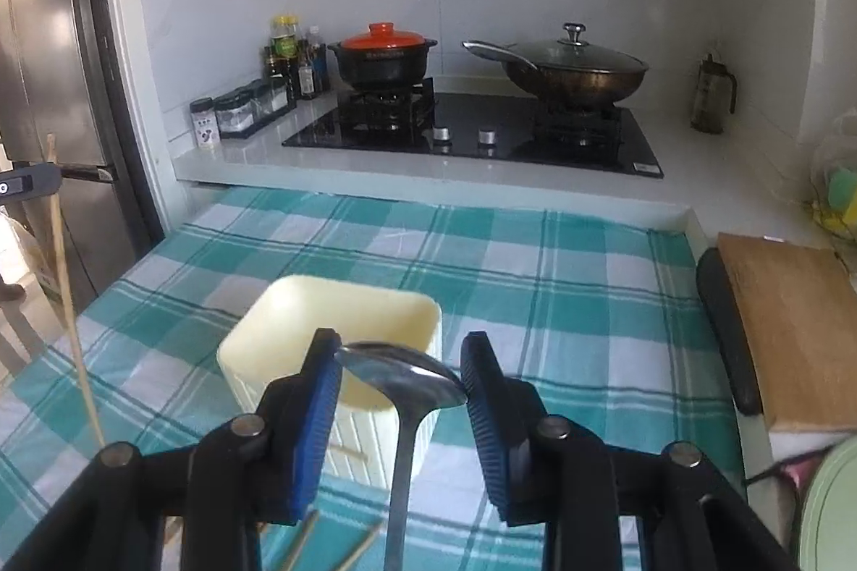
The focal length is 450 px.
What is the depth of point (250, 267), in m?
0.633
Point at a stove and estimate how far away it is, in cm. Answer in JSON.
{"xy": [470, 135], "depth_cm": 87.6}
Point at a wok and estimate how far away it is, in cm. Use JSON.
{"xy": [572, 77], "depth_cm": 73.3}
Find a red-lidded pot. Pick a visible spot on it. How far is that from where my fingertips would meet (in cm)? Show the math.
Where the fingertips would meet: pixel (402, 345), depth ≈ 12.9 cm
Red-lidded pot: pixel (381, 59), depth ≈ 89.8 cm
Ahead = object depth − fingertip depth = 89.8 − 12.9 = 76.9 cm
Right of the fingertips ≈ -3.8 cm
Down from the fingertips ≈ -38.2 cm
Distance = √(ahead² + right² + down²) = √(76.9² + (-3.8)² + (-38.2)²) = 85.9 cm
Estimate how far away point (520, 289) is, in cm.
55.2
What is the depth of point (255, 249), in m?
0.674
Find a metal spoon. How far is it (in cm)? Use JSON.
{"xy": [403, 378], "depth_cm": 10.7}
